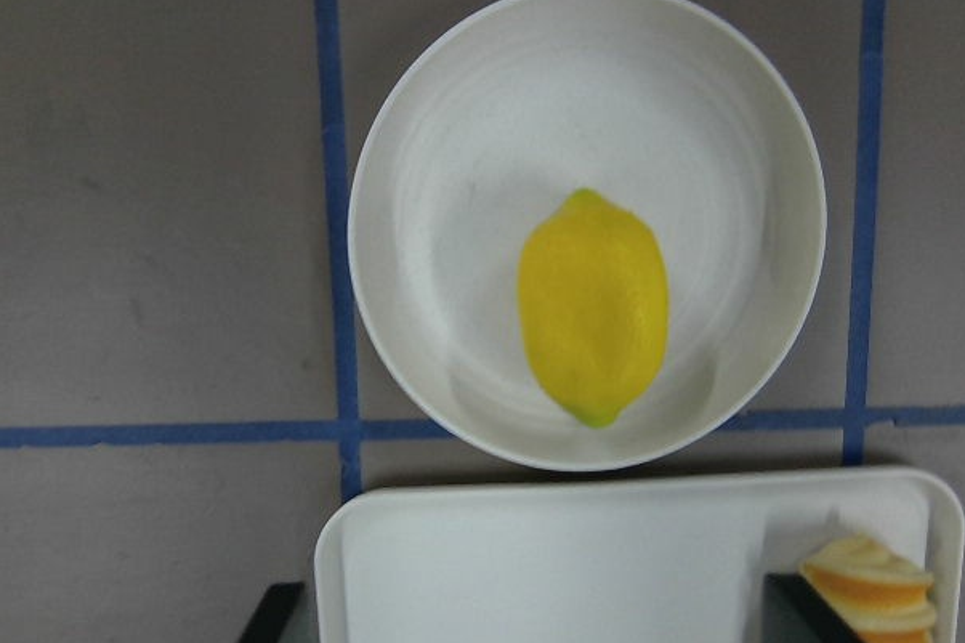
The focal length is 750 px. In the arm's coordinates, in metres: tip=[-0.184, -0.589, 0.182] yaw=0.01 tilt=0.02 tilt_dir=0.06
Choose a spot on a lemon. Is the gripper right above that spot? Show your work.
Lemon: at (592, 270)
Spot straight below the gripper: (497, 415)
Gap right in the image ≈ 0.034 m
Gap up in the image ≈ 0.065 m
Image right, in the arm's axes = (cos(yaw), sin(yaw)) = (cos(0.01), sin(0.01)) = (1.000, 0.010)
Image up, in the arm's axes = (-sin(yaw), cos(yaw)) = (-0.010, 1.000)
Move = gap right * image right + gap up * image up = 0.034 * (1.000, 0.010) + 0.065 * (-0.010, 1.000) = (0.033, 0.065) m
Target = tip + move = (-0.184, -0.589) + (0.033, 0.065) = (-0.151, -0.524) m
Distance to move = sqrt(0.033^2 + 0.065^2) = 0.073 m
Lined up (within 0.02 m)? 0.073 >= 0.02, so no
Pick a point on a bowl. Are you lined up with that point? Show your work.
Bowl: at (613, 87)
Spot straight below the gripper: (497, 415)
Gap right in the image ≈ 0.051 m
Gap up in the image ≈ 0.140 m
Image right, in the arm's axes = (cos(yaw), sin(yaw)) = (cos(0.01), sin(0.01)) = (1.000, 0.010)
Image up, in the arm's axes = (-sin(yaw), cos(yaw)) = (-0.010, 1.000)
Move = gap right * image right + gap up * image up = 0.051 * (1.000, 0.010) + 0.140 * (-0.010, 1.000) = (0.050, 0.141) m
Target = tip + move = (-0.184, -0.589) + (0.050, 0.141) = (-0.134, -0.448) m
Distance to move = sqrt(0.050^2 + 0.141^2) = 0.150 m
Lined up (within 0.02 m)? 0.150 >= 0.02, so no
